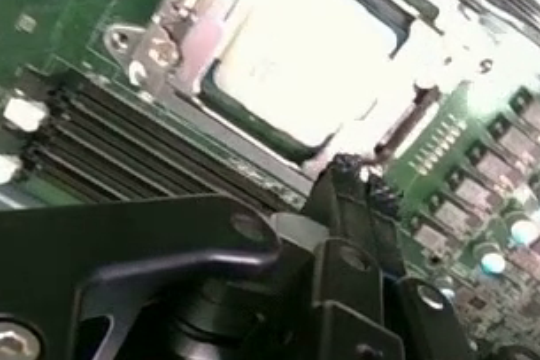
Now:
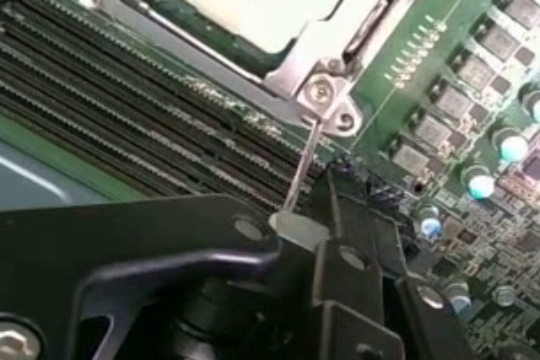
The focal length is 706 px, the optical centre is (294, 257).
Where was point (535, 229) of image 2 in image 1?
[539, 298]
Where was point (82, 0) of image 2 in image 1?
[141, 94]
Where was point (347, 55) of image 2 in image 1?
[378, 148]
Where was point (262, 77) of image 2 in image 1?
[300, 164]
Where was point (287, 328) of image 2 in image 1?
on the gripper
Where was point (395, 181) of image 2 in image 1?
[413, 254]
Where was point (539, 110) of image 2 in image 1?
out of view
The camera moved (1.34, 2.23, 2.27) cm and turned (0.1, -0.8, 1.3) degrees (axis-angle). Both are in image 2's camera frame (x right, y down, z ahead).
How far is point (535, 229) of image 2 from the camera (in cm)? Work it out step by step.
Same point in image 1: (539, 298)
Lens distortion: small
Without the rotation = (539, 298) rotated by (-0.1, 0.8, -1.3) degrees = (551, 294)
Disparity in y = 294 - 229 = 65 px
Pixels from centre = 294 - 257 = 37 px
Depth = (focal length * move down - pixels from centre * move ahead) / disparity = (706 * 2.23 - 37 * 2.27) / 65 = (1574.38 - 83.99) / 65 = 1490.39 / 65 = 22.9 cm
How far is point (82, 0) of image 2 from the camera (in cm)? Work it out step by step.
Same point in image 1: (141, 94)
Lens distortion: small
Without the rotation = (141, 94) rotated by (-0.1, 0.8, -1.3) degrees = (148, 99)
Disparity in y = 99 - 0 = 99 px
Pixels from centre = 99 - 257 = -158 px
Depth = (focal length * move down - pixels from centre * move ahead) / disparity = (706 * 2.23 - (-158) * 2.27) / 99 = (1574.38 - (-358.66)) / 99 = 1933.04 / 99 = 19.5 cm
